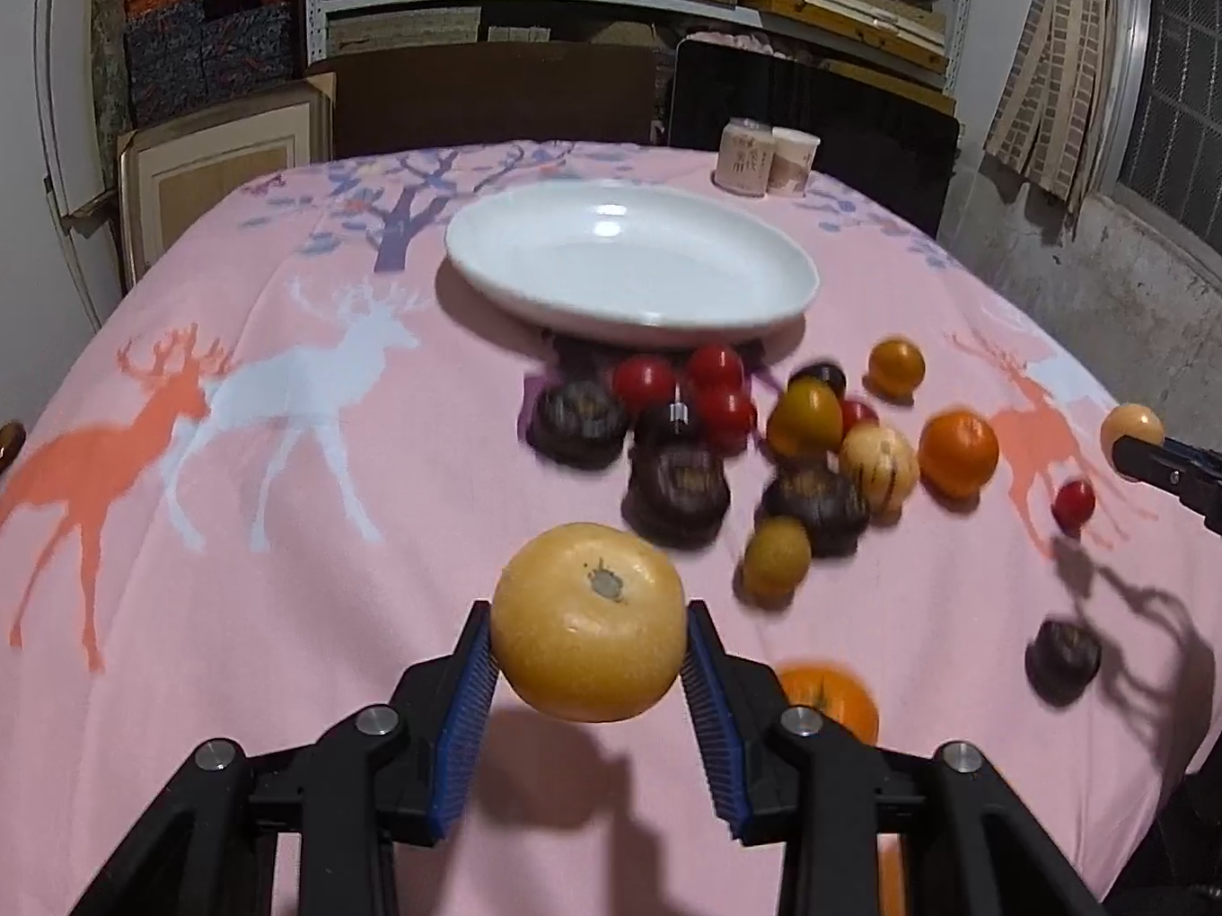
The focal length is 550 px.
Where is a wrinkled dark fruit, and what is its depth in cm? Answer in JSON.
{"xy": [577, 422], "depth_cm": 23.5}
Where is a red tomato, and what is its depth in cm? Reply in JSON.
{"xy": [642, 382], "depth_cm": 25.2}
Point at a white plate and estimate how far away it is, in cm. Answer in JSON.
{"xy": [597, 260], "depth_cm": 38.1}
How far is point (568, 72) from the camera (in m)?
1.126
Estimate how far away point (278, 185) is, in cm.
52.8
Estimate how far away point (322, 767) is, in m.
0.061
